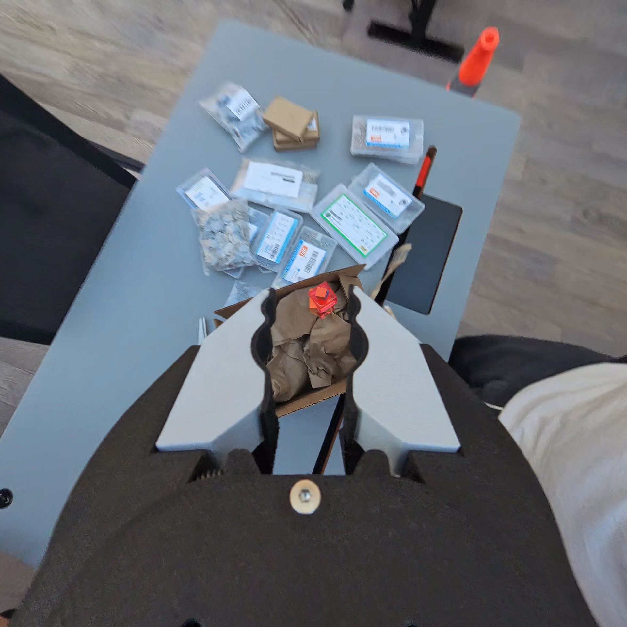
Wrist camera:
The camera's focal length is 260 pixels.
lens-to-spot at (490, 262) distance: 1.35 m.
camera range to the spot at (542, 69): 1.51 m.
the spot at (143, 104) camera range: 1.48 m.
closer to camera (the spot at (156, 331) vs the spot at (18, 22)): The spot at (156, 331).
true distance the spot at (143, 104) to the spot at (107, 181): 1.28 m.
